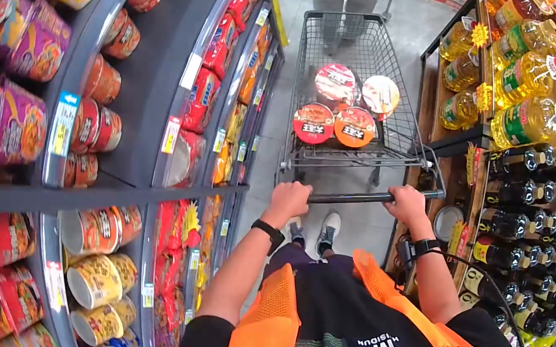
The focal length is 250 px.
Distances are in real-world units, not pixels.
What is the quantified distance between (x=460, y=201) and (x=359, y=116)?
65.6cm

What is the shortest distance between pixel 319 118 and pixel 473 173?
604 millimetres

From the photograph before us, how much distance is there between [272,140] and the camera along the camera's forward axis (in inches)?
64.54

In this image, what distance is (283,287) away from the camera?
473mm

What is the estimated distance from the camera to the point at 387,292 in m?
0.44

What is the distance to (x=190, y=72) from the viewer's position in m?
0.59

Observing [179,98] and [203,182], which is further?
[203,182]

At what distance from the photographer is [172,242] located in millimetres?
783

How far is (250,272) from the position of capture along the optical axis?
1.656ft

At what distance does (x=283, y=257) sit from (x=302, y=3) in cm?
174.3

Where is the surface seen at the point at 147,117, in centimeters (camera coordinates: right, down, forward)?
(-35.4, -13.9, 60.1)

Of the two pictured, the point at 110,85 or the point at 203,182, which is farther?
the point at 203,182

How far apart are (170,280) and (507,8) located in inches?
64.01

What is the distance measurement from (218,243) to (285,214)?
745 millimetres

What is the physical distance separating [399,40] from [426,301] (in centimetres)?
173.7

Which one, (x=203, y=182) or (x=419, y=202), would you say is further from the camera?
(x=203, y=182)

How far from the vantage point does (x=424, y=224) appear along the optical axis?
53.2 cm

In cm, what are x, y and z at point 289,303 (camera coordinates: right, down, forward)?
(1.3, 23.4, 41.4)

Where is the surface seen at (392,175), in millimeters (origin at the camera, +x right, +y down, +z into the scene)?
(720, 19, 1488)

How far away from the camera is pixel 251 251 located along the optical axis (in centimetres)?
51.5

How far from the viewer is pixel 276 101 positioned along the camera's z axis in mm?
1592
